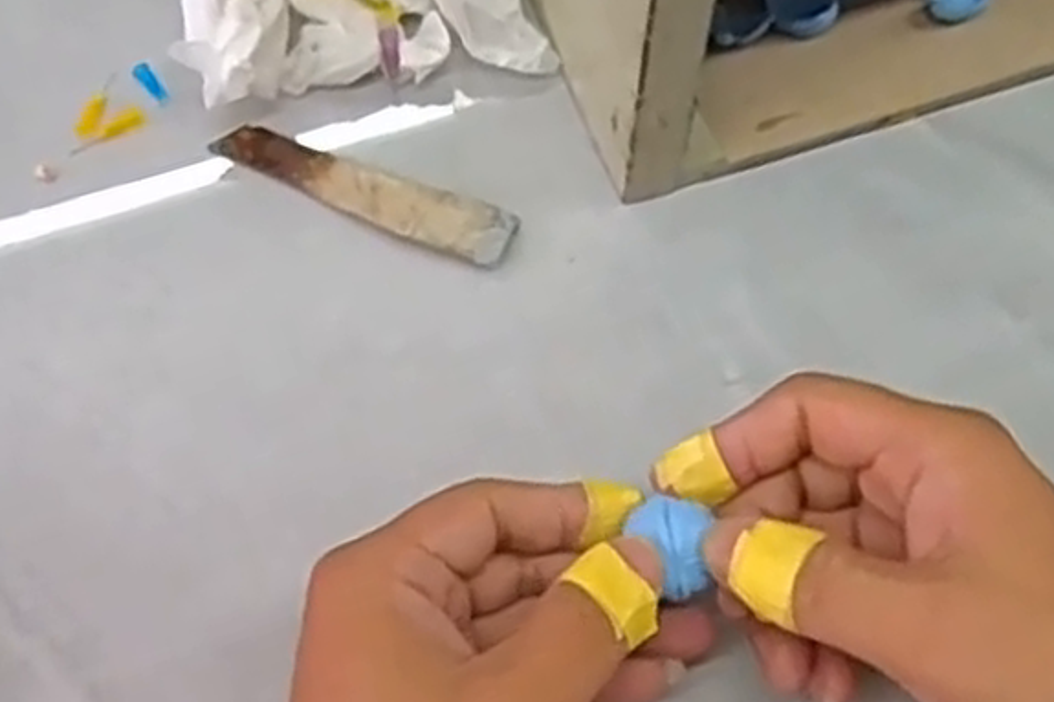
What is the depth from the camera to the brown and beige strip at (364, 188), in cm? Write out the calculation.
Edges: (213, 140), (511, 244)
Real size across the view ≈ 11.5 cm
Size in the image = √((511 - 213)² + (244 - 140)²) = 316 px
Focal length ≈ 1280 px
Depth = focal length · real size / size in the image = 1280 · 11.5 / 316 = 46.6 cm
